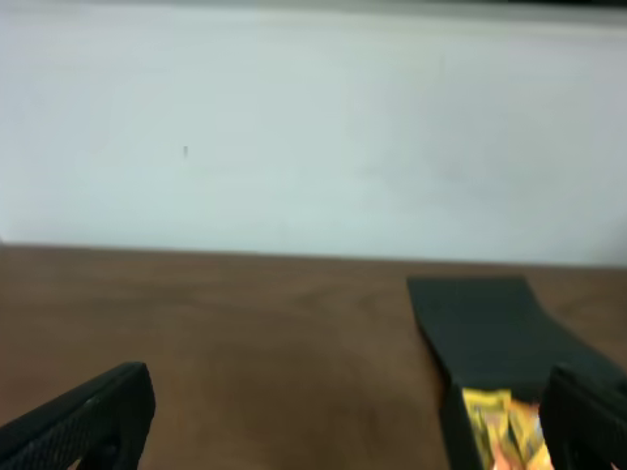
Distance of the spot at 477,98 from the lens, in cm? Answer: Maybe 57.7 cm.
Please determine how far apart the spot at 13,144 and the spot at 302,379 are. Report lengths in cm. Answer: Roughly 55.9 cm.
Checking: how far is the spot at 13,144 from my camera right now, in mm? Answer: The spot at 13,144 sits about 671 mm away.
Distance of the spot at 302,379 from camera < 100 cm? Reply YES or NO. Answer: YES
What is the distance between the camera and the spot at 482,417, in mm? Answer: The camera is 428 mm from the spot at 482,417.
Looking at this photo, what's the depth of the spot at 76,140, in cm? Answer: Roughly 65.9 cm.
